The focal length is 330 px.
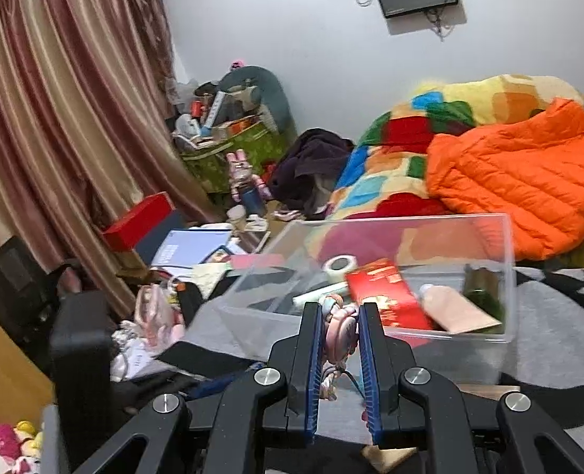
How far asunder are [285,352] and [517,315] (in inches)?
10.36

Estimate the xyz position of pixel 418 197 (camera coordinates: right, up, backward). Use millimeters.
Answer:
(270, 84, -661)

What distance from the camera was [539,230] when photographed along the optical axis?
0.394m

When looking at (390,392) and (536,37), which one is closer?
(390,392)

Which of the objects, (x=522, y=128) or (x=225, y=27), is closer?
(x=522, y=128)

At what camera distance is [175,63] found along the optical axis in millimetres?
2102

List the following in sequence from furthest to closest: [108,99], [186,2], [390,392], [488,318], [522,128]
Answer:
[186,2]
[108,99]
[522,128]
[488,318]
[390,392]

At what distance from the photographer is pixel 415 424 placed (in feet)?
0.203

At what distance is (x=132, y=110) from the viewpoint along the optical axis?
5.611 feet

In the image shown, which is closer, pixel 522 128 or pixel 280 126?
pixel 522 128

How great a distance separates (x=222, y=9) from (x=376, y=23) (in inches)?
40.11

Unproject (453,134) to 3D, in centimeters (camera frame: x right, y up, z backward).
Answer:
(42.8, 28.0, -77.5)

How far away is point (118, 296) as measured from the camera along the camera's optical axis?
1734mm

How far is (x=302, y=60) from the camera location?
1.744 m

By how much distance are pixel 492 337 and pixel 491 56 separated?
1.680 meters

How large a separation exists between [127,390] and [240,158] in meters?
1.232

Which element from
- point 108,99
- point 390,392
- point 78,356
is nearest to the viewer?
point 390,392

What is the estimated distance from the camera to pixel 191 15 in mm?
1840

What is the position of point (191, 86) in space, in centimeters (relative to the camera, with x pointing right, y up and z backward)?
(-72.8, 103.5, -204.6)

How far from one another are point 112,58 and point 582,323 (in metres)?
2.294

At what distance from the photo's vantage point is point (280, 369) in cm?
8.6

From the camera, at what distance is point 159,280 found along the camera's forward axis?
108.8 centimetres

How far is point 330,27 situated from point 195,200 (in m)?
1.327
